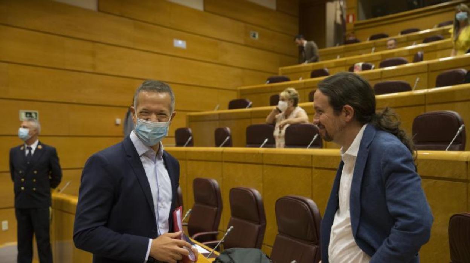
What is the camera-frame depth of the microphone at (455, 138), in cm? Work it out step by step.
Opposite edges: (464, 124), (446, 151)
Physical size parallel to the image plane ≈ 19.9 cm
Apparent size = sqrt((464 - 446)^2 + (151 - 124)^2) = 32 px
Focal length ≈ 400 px
Distance = focal length * physical size / apparent size = 400 * 19.9 / 32 = 248.7 cm
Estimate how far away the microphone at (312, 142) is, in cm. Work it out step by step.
Opposite edges: (318, 133), (308, 148)
Physical size parallel to the image plane ≈ 15.5 cm
Apparent size = sqrt((318 - 308)^2 + (148 - 133)^2) = 18 px
Distance = focal length * physical size / apparent size = 400 * 15.5 / 18 = 344.4 cm
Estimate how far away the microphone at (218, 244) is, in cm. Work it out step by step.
Opposite edges: (232, 225), (207, 258)
Physical size parallel to the image plane ≈ 20.0 cm
Apparent size = sqrt((232 - 207)^2 + (258 - 225)^2) = 41 px
Distance = focal length * physical size / apparent size = 400 * 20.0 / 41 = 195.1 cm
